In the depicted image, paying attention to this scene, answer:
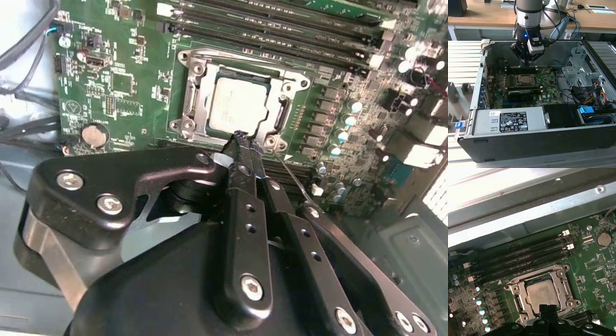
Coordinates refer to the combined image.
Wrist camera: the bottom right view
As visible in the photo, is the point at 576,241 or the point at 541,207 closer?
the point at 541,207

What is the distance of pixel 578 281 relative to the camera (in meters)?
0.238

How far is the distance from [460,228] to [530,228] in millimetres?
107

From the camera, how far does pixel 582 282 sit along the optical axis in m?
0.238

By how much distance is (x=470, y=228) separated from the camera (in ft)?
0.303

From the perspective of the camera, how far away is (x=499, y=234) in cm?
18.0

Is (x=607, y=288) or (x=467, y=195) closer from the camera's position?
(x=607, y=288)

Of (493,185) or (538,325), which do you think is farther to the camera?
(493,185)

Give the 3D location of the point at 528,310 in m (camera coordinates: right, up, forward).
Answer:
(-0.004, -0.086, 0.233)

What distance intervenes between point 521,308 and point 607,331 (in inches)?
6.16

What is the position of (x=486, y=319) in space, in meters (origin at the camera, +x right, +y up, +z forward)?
(-0.067, -0.098, 0.234)

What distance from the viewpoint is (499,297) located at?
0.793 ft

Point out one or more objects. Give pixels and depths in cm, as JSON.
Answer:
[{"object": "cpu", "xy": [541, 293], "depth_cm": 23.2}]

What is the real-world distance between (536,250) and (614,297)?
0.138m

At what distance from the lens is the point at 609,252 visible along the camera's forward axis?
23.7cm

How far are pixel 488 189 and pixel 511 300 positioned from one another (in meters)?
0.184

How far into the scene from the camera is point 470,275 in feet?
0.741

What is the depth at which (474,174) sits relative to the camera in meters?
0.266
